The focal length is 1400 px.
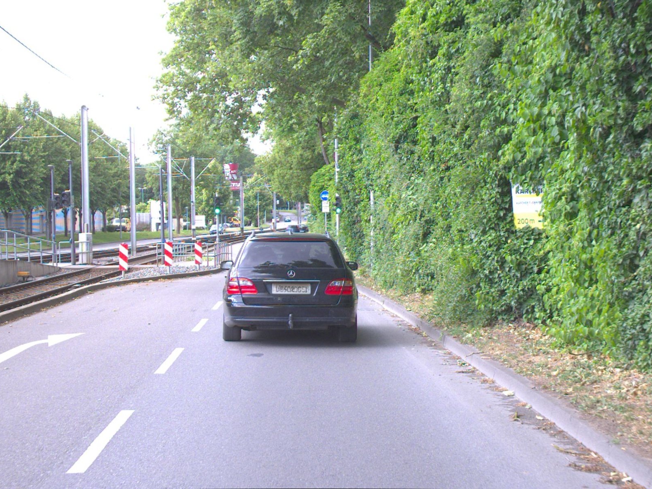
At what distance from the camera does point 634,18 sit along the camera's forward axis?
34.6 ft

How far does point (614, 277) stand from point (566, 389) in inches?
43.7

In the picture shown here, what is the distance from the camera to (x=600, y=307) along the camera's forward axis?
13.2m

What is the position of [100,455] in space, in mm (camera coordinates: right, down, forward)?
(-1521, 1415, 9402)

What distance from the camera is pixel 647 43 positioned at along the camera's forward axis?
10.3 m

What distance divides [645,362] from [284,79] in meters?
33.9

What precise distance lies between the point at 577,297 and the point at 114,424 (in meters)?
5.19

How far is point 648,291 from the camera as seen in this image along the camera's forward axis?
38.4ft

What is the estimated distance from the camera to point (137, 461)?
9.22 m

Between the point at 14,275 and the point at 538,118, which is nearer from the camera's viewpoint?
the point at 538,118

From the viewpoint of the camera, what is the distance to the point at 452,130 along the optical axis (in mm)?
18487

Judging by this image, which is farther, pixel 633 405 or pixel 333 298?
pixel 333 298

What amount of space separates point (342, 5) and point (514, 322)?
14.5m

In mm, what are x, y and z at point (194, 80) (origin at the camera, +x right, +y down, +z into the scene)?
(-4718, -5858, 50015)

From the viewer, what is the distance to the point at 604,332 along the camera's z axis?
13.1 m

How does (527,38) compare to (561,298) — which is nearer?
(527,38)

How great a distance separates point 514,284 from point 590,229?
164 inches

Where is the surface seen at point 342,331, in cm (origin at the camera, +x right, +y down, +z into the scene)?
(21, 111, 1796)

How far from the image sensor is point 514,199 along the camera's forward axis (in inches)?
691

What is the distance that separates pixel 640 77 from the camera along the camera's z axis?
1134 cm

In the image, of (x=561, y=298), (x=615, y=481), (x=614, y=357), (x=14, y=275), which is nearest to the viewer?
(x=615, y=481)

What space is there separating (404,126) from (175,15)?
2762 centimetres

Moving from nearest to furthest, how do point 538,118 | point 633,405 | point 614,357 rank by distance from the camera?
point 633,405
point 614,357
point 538,118
